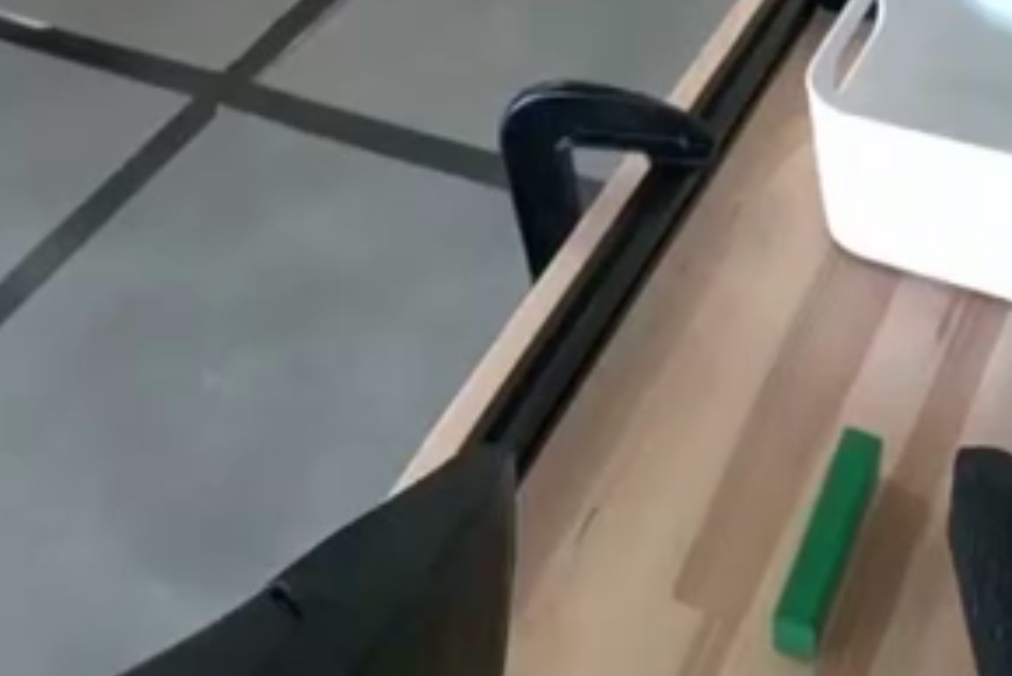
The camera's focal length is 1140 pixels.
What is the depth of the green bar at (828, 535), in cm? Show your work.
Physical size ≈ 8.0 cm
Edge pixels: (786, 652), (867, 431)
Size in pixels = √((867 − 786)² + (652 − 431)²) = 235 px
Distance = focal length × physical size ÷ size in pixels = 1140 × 8.0 ÷ 235 = 38.8 cm
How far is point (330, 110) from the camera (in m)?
2.049
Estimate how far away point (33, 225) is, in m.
1.931
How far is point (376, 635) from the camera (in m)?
0.069
